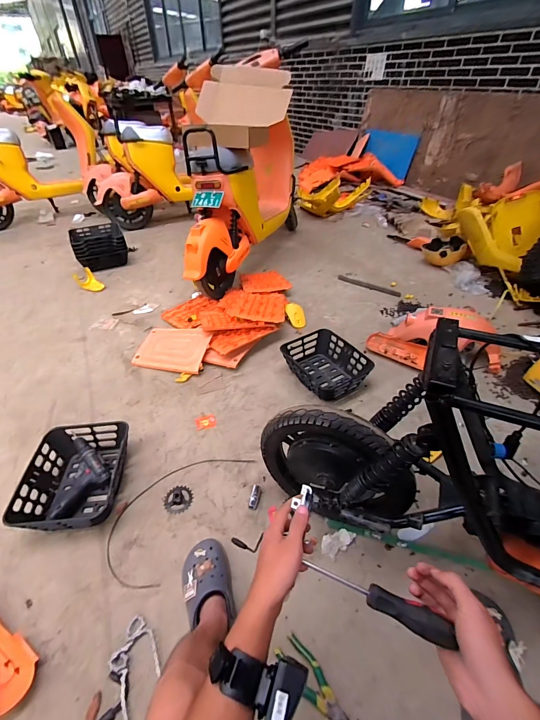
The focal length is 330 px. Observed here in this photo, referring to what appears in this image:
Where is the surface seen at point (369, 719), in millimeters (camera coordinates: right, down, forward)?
(199, 716, 654)

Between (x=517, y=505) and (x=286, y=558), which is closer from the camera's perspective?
(x=286, y=558)

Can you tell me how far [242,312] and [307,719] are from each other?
1.356m

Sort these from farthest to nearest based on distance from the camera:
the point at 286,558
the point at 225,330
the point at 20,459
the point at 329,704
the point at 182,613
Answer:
the point at 225,330
the point at 20,459
the point at 182,613
the point at 329,704
the point at 286,558

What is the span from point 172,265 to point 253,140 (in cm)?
98.1

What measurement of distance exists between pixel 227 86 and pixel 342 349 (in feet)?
5.291

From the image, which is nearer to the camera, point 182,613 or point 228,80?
point 182,613

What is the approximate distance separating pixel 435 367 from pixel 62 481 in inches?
44.23

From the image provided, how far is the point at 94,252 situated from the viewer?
7.126 ft

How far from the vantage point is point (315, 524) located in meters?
0.942

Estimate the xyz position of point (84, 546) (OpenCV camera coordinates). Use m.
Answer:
(-0.512, 0.515, 0.909)

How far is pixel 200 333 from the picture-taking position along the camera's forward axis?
5.107 feet

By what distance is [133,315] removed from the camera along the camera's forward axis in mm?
1788

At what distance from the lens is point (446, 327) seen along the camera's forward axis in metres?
0.594

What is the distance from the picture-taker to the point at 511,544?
2.030 ft

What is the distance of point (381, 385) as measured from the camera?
137.1 cm

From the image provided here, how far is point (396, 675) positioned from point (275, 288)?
5.322 feet

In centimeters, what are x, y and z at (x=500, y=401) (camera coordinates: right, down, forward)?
(95.1, 17.1, 135.3)

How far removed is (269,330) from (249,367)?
0.697 feet

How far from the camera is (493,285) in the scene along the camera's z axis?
2.022 meters

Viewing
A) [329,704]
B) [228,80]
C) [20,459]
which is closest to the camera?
[329,704]

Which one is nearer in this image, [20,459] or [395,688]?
[395,688]

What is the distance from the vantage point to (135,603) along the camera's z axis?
0.805 metres
